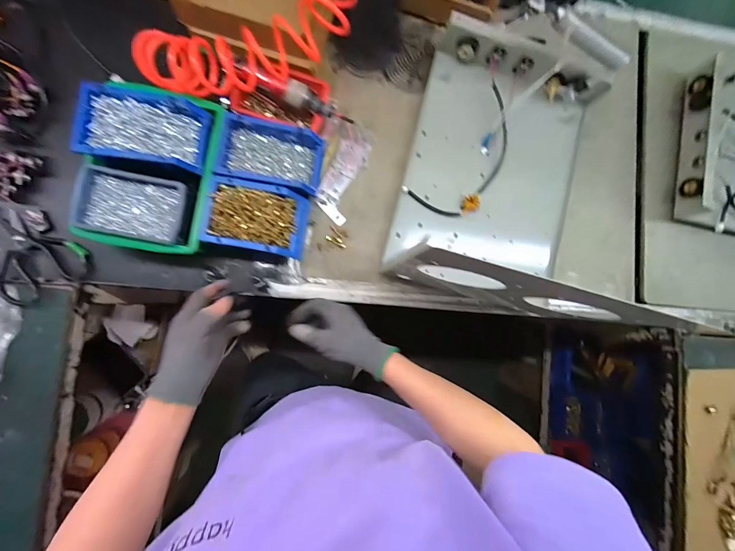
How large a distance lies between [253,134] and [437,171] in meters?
0.33

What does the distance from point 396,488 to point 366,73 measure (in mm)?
671

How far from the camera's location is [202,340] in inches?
16.20

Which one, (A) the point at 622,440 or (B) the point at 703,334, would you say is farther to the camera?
(A) the point at 622,440

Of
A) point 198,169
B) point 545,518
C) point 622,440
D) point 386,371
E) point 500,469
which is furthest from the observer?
point 622,440

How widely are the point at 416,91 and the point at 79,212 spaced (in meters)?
0.60

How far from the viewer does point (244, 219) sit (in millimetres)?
511

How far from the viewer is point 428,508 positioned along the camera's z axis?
0.760ft

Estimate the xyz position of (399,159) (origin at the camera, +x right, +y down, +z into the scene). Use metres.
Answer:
(0.060, -0.217, 0.614)

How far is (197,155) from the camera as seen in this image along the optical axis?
508mm

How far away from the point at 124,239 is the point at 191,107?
221mm

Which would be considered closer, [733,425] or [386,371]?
[386,371]

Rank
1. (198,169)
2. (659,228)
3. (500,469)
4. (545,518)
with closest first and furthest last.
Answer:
1. (545,518)
2. (500,469)
3. (198,169)
4. (659,228)

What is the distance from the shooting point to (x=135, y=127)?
1.582 feet

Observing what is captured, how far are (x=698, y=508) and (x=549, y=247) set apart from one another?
56.5 centimetres

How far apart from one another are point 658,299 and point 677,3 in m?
1.19

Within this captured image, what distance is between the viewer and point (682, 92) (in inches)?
26.85

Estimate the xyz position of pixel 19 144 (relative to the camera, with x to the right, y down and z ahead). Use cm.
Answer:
(-56.2, -21.2, 53.2)

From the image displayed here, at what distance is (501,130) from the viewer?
2.033 feet

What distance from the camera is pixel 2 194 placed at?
50.9 cm

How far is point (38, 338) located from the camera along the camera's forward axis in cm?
51.4

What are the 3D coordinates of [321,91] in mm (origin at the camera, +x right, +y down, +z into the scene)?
(-79, -318, 567)

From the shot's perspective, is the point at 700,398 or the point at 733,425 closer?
the point at 733,425
